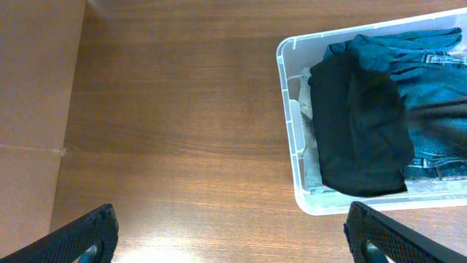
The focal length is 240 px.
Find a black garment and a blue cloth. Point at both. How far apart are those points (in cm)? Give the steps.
Black garment: pixel (365, 146), depth: about 35.5 cm
Blue cloth: pixel (432, 82), depth: about 37.7 cm
Gap in the image plane: about 15.7 cm
Depth gap = 37.7 - 35.5 = 2.2 cm
Distance = sqrt(gap in the image plane^2 + depth gap^2) = sqrt(15.7^2 + 2.2^2) = 15.9 cm
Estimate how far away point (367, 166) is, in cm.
35.0
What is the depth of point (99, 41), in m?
0.617
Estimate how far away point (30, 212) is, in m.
0.516
